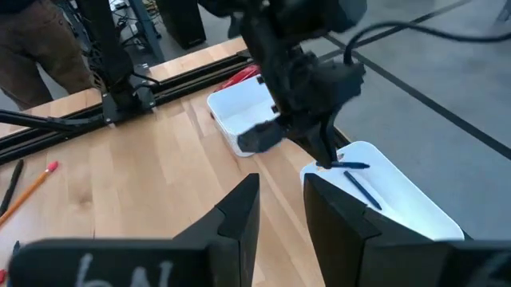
(1) Tell me if the black pen at column 350, row 178 is further right than the fingers. (yes/no)
Solution: yes
(2) From the tips of the fingers, how far forward along the approach axis is the black pen at column 350, row 178? (in centimeters)
Solution: 32.4 cm along the approach axis.
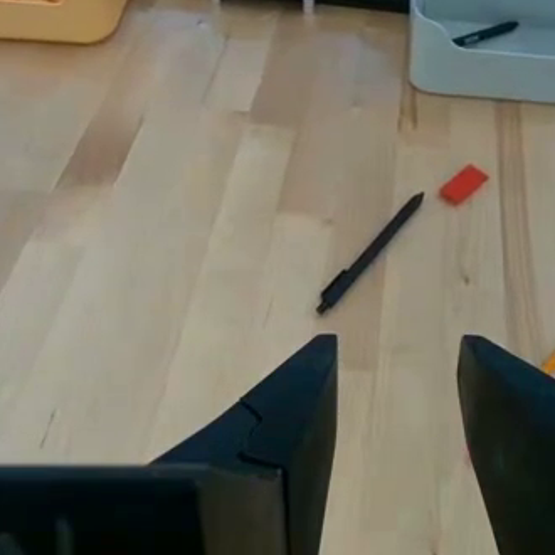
(3) Tell me if the black pen at column 348, row 276 is further right than the fingers. (yes/no)
Solution: no
(4) From the tips of the fingers, how far forward along the approach axis is the black pen at column 348, row 276? (in centimeters)
Solution: 29.8 cm along the approach axis.
